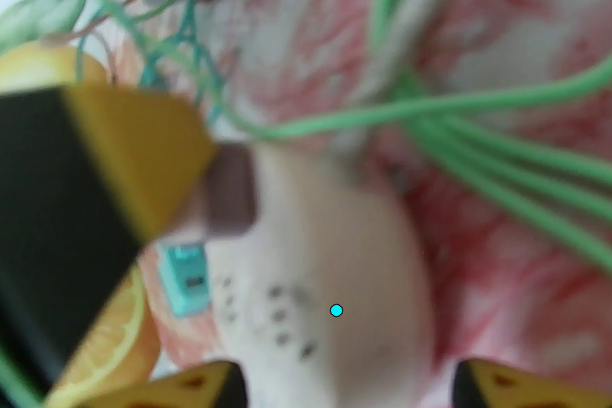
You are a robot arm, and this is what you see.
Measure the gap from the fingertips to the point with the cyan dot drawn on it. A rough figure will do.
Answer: 2 centimeters.
